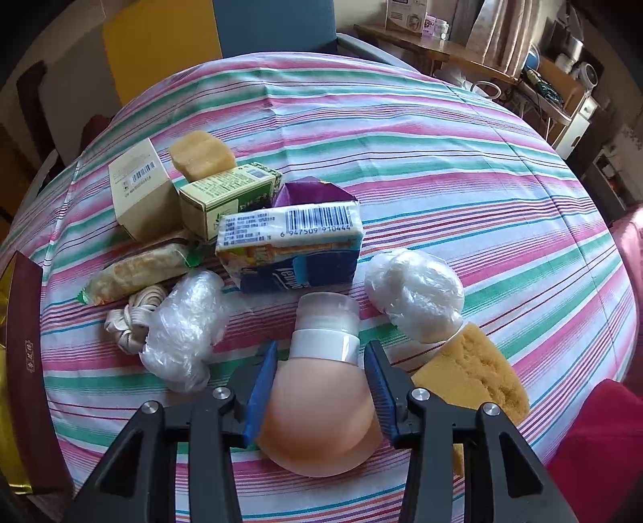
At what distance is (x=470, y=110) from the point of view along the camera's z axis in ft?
0.92

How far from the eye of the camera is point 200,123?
0.784ft

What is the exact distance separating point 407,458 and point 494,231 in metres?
0.20

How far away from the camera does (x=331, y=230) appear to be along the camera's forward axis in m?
0.12

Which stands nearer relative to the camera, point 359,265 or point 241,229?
point 241,229

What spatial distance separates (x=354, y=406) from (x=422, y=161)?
0.23 metres

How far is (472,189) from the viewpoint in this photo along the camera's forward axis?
0.661 ft

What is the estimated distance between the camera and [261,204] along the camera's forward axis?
0.17 metres

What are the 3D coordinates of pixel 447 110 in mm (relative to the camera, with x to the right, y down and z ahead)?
(189, -253, 265)

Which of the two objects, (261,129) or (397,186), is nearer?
(397,186)

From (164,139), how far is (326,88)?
23.2 centimetres

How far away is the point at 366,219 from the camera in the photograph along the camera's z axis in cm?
18.4

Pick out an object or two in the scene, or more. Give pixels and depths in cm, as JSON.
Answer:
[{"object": "peach bottle", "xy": [318, 410], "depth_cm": 9.7}]

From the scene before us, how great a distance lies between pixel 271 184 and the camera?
0.534 feet

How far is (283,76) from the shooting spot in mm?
257

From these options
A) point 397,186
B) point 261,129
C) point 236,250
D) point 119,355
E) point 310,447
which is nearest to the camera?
point 310,447

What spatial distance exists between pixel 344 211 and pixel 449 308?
7.3cm

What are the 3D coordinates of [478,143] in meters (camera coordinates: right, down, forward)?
(0.209, -0.182, 0.239)
